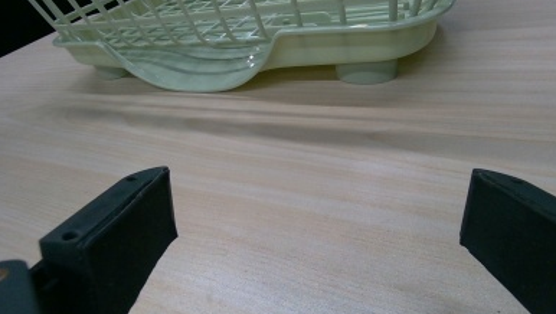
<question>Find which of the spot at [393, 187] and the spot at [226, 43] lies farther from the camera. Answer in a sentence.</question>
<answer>It's the spot at [226, 43].</answer>
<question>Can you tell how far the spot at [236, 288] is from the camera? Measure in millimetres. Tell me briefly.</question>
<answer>Depth: 137 millimeters.</answer>
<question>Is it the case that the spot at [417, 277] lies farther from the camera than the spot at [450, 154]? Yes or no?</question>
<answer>No</answer>
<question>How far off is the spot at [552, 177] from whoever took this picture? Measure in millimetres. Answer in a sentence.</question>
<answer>I'd say 138 millimeters.</answer>
